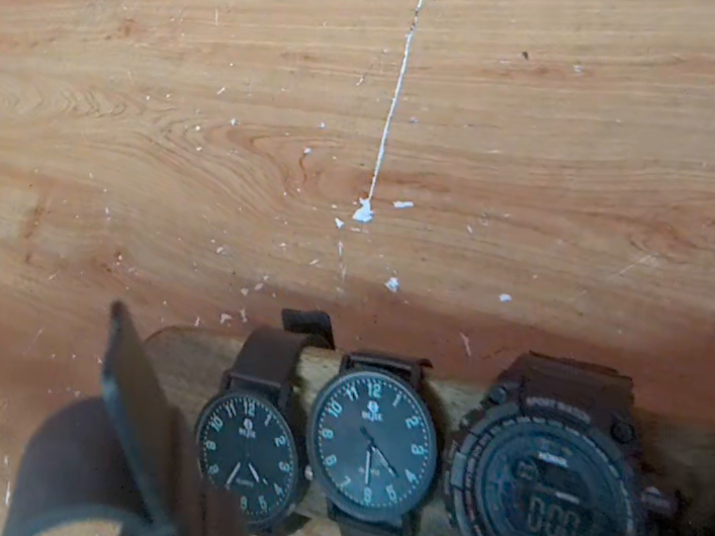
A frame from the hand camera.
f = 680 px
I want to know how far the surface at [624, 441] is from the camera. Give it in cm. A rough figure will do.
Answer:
Close to 20 cm.
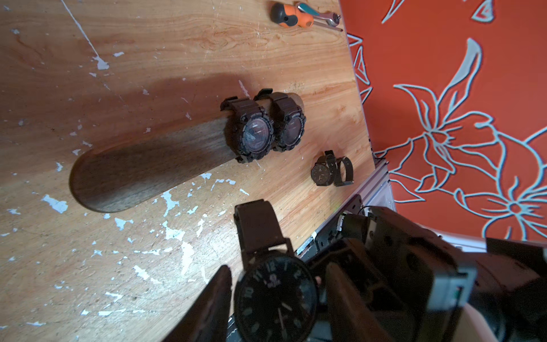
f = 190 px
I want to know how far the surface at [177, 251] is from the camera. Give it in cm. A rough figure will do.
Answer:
Close to 24 cm.
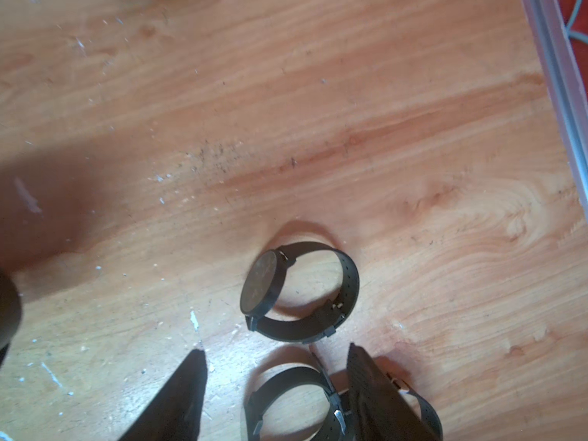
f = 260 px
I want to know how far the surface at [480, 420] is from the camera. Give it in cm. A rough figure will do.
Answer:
Close to 20 cm.
